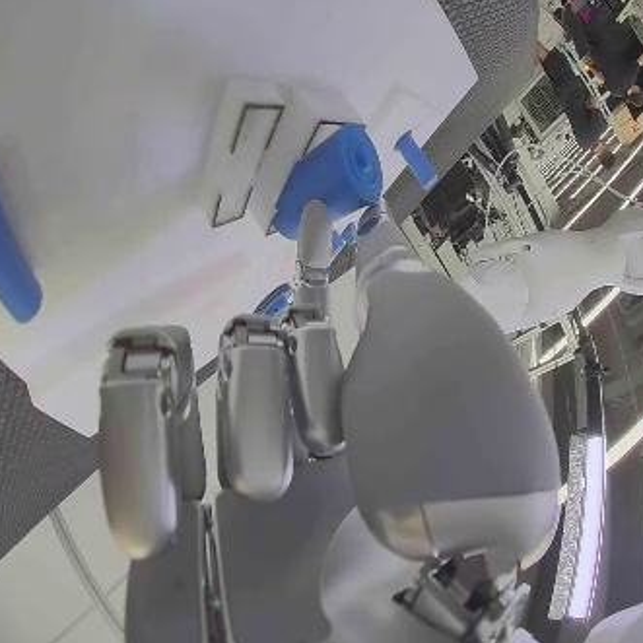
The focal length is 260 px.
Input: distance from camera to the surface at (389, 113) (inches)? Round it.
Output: About 6 inches.
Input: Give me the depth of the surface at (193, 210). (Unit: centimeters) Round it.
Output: Estimated at 12 centimeters.
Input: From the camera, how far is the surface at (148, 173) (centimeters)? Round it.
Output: I'd estimate 8 centimeters.
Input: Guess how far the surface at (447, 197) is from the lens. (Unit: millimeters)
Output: It's 1666 millimeters away.
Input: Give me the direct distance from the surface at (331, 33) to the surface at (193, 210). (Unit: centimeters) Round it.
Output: They're about 9 centimeters apart.
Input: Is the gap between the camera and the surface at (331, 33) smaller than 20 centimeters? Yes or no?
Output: yes
